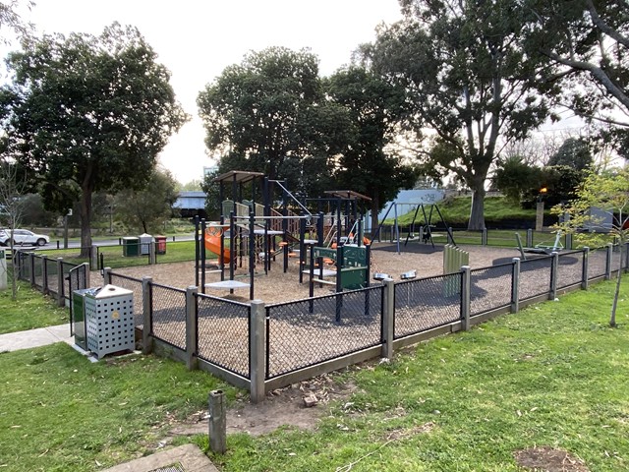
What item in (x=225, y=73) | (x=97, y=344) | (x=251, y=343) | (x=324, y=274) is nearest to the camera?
(x=251, y=343)

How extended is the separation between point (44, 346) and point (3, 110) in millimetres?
16530

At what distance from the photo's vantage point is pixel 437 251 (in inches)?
876

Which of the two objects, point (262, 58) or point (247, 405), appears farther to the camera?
point (262, 58)

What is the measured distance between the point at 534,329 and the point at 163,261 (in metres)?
15.0

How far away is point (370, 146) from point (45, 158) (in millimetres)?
19388

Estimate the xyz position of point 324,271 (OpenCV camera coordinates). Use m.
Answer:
(0.27, 0.95, 11.09)

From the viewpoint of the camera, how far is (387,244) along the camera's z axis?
2673 centimetres

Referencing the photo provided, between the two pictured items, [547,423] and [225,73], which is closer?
[547,423]

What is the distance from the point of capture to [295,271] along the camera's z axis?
48.3 ft

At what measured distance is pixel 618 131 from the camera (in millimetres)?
26938

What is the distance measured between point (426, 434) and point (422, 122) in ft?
95.2

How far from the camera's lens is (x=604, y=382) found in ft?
16.6

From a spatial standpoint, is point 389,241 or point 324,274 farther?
point 389,241

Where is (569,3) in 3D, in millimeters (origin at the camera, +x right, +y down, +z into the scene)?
(12563, -11449, 20672)

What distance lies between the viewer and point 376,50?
29.9m

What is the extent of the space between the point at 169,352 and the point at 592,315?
8.14 metres

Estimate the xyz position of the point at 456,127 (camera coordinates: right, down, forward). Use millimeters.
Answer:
(9935, -7598, 29359)

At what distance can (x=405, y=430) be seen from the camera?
3920 millimetres

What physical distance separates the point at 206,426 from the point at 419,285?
4066mm

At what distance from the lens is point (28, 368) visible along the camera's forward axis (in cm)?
585

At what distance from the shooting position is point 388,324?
19.9ft

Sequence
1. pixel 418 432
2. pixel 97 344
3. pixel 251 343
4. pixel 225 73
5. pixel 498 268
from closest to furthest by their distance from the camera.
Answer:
pixel 418 432
pixel 251 343
pixel 97 344
pixel 498 268
pixel 225 73
